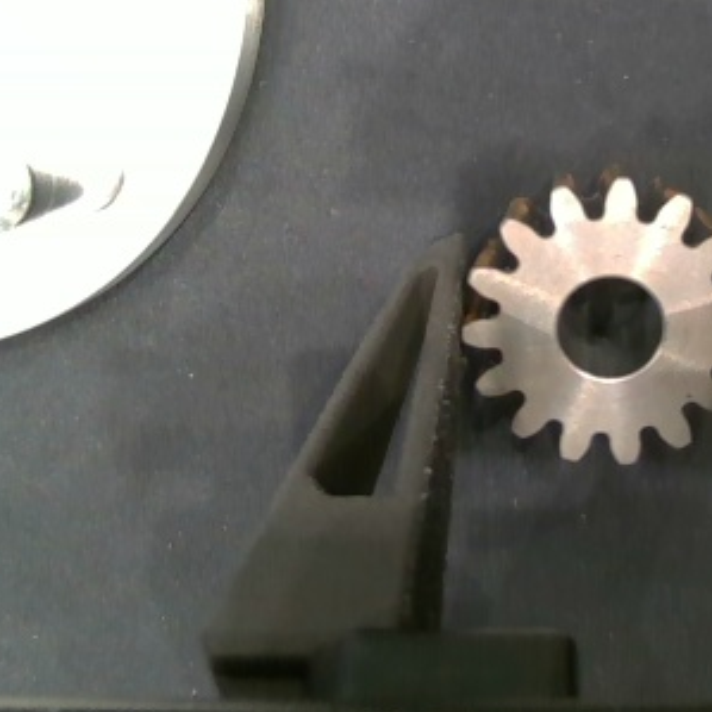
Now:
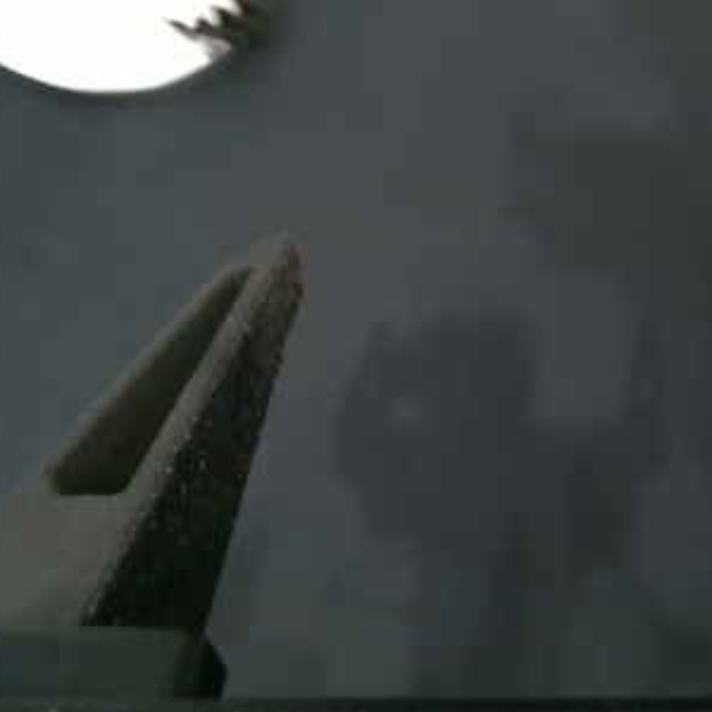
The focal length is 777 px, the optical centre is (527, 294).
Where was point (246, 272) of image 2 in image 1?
on the gripper
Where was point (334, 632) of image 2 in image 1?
out of view
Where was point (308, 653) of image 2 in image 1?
out of view
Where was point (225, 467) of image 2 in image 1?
on the gripper
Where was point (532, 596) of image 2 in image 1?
out of view
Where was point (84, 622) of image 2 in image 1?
on the gripper
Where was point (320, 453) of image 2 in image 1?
out of view
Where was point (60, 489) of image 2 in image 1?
on the gripper
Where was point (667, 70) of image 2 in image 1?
out of view
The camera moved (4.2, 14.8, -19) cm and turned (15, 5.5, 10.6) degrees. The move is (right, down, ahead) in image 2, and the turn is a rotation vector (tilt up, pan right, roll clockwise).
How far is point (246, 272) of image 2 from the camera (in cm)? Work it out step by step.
Match in image 1: it moves with the camera, so can't triangulate
Depth by eye ≈ 11.1 cm
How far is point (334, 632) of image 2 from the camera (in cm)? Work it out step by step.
Match in image 1: out of view, so can't triangulate
Depth by eye ≈ 31.3 cm
